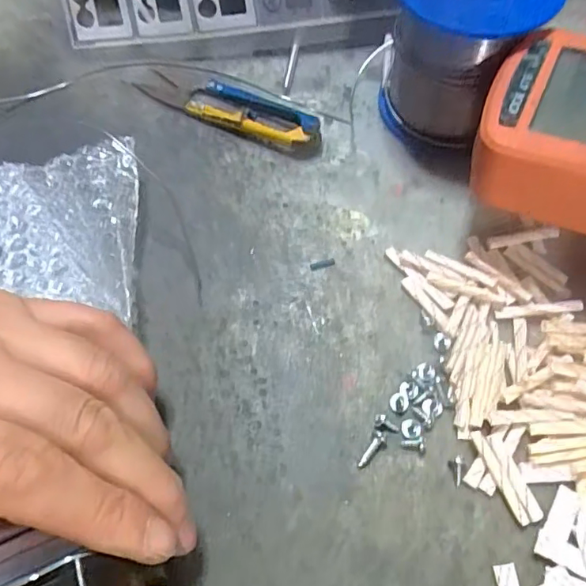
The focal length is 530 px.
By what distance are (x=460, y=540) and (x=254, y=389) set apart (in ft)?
0.285

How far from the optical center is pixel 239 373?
0.200 m

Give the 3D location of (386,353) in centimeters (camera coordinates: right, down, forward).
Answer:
(3.6, 2.3, 20.1)

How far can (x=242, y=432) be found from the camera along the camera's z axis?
18.9cm

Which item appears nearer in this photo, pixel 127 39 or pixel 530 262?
pixel 530 262

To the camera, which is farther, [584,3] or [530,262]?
[584,3]

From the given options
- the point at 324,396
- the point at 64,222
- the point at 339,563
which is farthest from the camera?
the point at 64,222

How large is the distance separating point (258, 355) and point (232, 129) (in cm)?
11.4

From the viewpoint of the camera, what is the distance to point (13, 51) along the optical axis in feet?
0.950

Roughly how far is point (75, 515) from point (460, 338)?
13.8 centimetres

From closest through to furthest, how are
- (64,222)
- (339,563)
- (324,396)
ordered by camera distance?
(339,563) < (324,396) < (64,222)

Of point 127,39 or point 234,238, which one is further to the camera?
point 127,39

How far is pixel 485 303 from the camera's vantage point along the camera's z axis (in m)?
0.203

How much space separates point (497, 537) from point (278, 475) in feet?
0.245

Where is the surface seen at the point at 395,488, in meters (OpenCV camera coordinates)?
(0.035, 0.067, 0.178)

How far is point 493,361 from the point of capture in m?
0.190

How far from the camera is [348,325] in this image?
206 millimetres

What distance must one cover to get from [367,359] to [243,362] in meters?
0.047

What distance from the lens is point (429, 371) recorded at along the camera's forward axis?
193 mm

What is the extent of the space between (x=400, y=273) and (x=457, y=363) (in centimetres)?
4.5

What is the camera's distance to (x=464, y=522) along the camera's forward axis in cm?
17.1

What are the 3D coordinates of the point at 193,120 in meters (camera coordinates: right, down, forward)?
(-0.048, -0.083, 0.261)

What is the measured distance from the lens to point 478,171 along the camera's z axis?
195 millimetres
